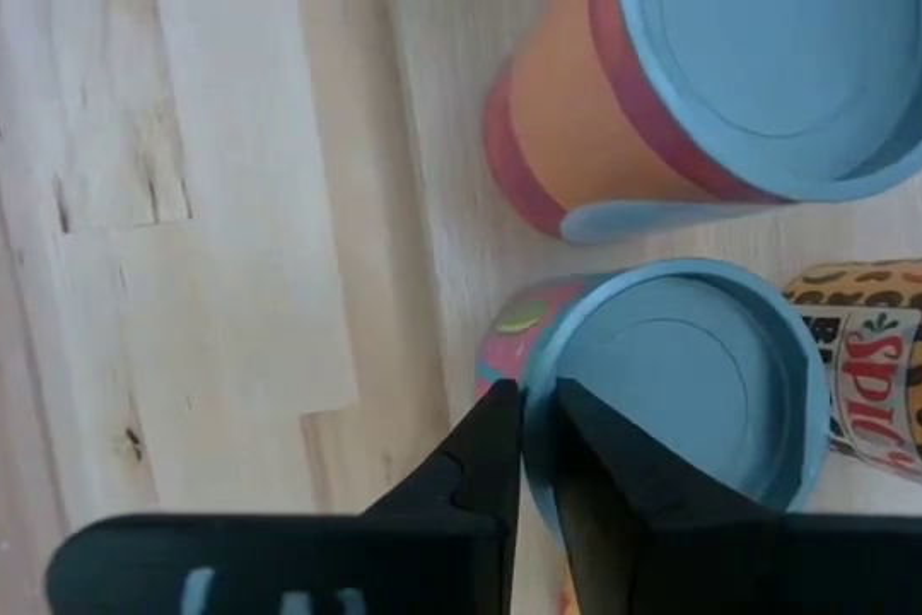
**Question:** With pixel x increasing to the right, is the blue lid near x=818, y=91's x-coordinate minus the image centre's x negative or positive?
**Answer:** positive

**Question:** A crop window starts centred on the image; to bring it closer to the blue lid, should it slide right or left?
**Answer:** right

